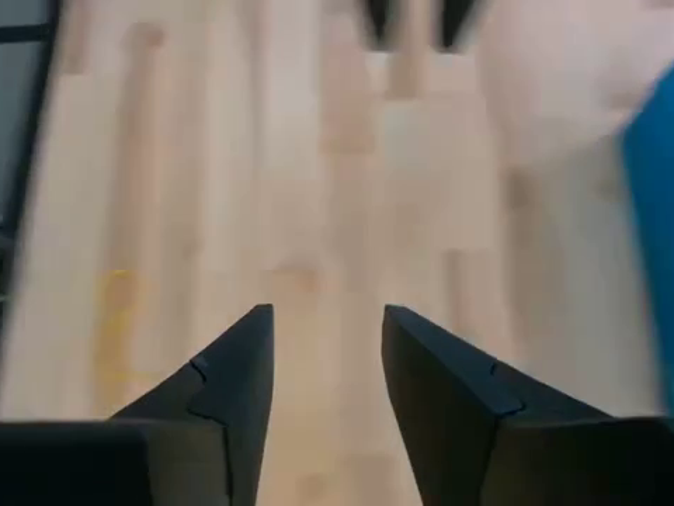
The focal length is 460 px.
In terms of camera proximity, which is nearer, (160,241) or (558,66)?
(160,241)

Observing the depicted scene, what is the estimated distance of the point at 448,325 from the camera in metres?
0.322

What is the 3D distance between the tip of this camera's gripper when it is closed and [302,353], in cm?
21.1

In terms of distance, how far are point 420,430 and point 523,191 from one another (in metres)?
0.305

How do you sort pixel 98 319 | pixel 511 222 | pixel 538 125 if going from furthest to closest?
pixel 538 125 → pixel 511 222 → pixel 98 319

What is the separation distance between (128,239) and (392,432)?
0.233 metres

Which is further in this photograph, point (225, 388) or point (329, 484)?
point (329, 484)

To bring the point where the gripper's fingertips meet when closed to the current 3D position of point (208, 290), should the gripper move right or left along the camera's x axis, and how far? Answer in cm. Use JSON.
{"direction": "left", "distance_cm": 9.3}

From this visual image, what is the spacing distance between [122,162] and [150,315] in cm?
12.9

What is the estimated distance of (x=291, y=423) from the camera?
29.9 cm

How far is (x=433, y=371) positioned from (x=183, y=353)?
264 millimetres

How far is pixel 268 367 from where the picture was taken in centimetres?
8.9

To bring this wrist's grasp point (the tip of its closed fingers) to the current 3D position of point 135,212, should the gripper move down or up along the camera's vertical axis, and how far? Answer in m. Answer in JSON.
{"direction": "up", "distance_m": 0.049}

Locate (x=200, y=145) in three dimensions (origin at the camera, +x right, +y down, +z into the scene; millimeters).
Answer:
(-110, -86, 359)

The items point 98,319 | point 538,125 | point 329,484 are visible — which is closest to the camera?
point 329,484

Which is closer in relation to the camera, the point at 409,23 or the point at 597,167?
the point at 597,167

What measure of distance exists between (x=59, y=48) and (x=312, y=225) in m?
0.285

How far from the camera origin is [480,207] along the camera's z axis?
0.350 meters

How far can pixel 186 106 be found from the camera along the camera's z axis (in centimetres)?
37.0

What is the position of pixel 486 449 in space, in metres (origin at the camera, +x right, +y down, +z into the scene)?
(0.020, 0.027, 0.065)

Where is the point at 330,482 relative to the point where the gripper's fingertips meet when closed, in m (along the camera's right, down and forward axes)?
(-0.004, 0.127, 0.179)

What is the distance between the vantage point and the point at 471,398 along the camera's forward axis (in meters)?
0.069

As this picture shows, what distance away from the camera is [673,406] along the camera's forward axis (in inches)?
11.82

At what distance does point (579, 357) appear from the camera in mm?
319

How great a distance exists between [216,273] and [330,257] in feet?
0.274

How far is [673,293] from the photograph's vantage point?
0.300 meters

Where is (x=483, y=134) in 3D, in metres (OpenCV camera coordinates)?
(0.113, -0.093, 0.369)
